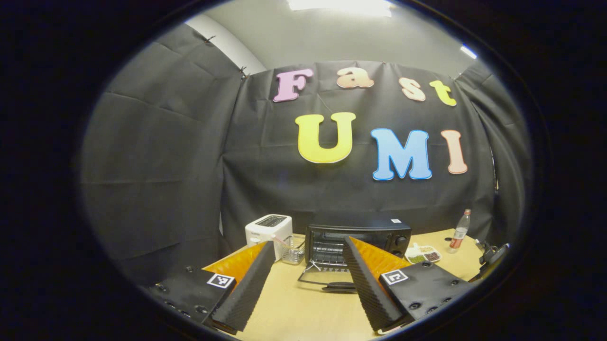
Operator: Give me the direct distance from the spot at (x=280, y=233) to the electric oven at (x=377, y=238). Tell me briefly.
Robot: ~0.350 metres
Operator: The spot at (x=296, y=140) to the spot at (x=271, y=175), how far? Tell me briefly.
Robot: Approximately 0.279 metres.
Operator: Looking at this photo, what's the depth of the electric oven at (x=377, y=238)? Tell me briefly.
Robot: Roughly 0.430 metres.
Operator: What's the camera depth reading for the spot at (x=395, y=239)? Answer in a sentence.
Robot: The spot at (x=395, y=239) sits about 0.374 metres away.
Operator: is the spot at (x=317, y=159) nearer to camera compared to the spot at (x=271, y=278)
Yes or no?
Robot: No.
